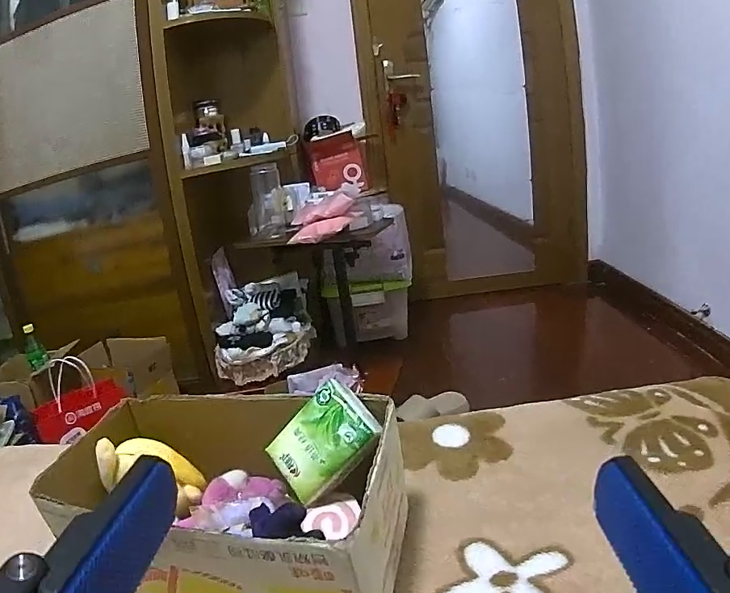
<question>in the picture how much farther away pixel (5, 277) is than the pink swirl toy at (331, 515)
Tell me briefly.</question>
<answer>Roughly 104.0 centimetres farther from the camera.</answer>
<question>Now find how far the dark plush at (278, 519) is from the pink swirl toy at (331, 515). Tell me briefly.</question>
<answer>~5.7 centimetres</answer>
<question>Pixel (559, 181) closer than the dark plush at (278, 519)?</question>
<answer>no</answer>
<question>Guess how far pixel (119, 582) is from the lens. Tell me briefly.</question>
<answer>About 7.2 centimetres from the camera.</answer>
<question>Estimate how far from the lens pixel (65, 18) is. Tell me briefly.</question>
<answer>Depth: 111.3 centimetres.</answer>
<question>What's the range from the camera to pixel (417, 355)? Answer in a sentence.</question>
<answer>The camera is 165.8 centimetres from pixel (417, 355).</answer>
